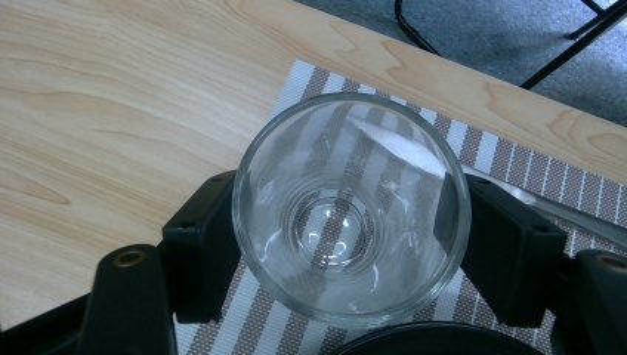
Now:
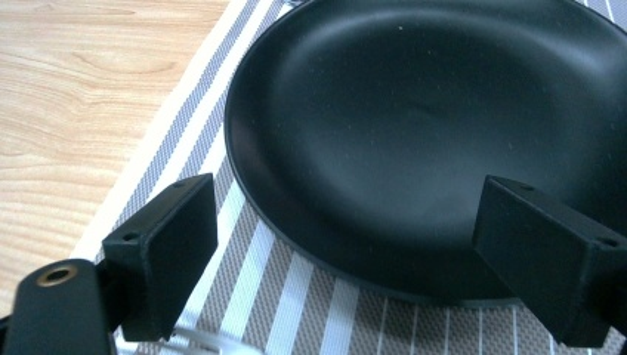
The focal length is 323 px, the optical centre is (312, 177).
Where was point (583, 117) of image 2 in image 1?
out of view
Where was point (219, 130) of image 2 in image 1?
out of view
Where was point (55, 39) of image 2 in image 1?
out of view
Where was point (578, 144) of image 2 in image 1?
out of view
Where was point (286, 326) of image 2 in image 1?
out of view
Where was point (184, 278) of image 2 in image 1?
on the gripper
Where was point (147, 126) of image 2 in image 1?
out of view
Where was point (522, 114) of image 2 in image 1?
out of view
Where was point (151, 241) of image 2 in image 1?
on the gripper
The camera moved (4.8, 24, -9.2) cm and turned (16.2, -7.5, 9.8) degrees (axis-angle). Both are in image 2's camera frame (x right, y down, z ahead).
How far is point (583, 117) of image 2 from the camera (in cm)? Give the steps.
In image 1: out of view, so can't triangulate
Depth by eye ~ 16.3 cm
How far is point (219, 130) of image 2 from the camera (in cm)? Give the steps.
In image 1: out of view, so can't triangulate
Depth by eye ~ 20.2 cm
